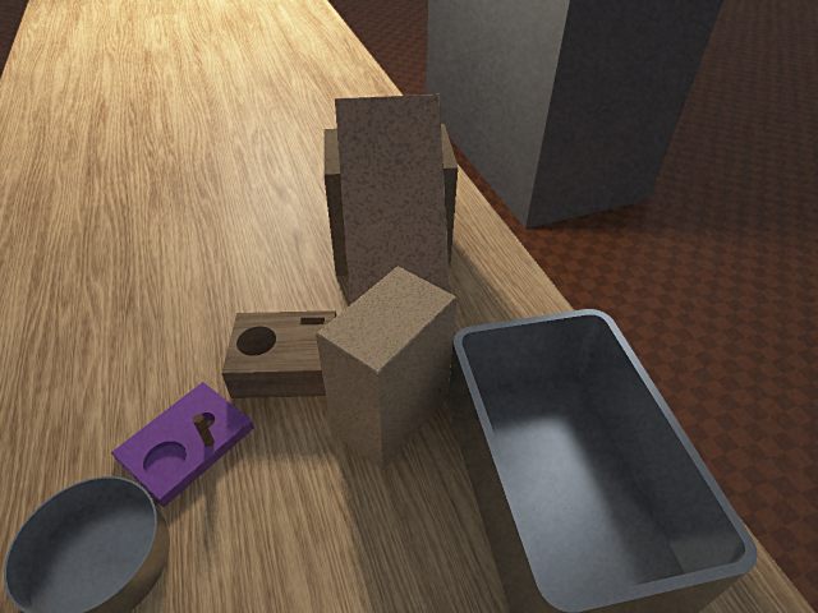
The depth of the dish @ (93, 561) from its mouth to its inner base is 2.4 cm.
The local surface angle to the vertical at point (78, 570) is 90 deg.
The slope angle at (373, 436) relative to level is 90 deg.
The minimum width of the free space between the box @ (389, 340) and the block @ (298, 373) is 2.1 cm.
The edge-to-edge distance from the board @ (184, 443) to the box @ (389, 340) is 5.6 cm.
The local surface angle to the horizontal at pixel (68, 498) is 89 deg.
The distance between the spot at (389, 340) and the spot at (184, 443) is 16.9 cm.
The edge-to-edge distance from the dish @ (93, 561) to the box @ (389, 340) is 11.5 cm.
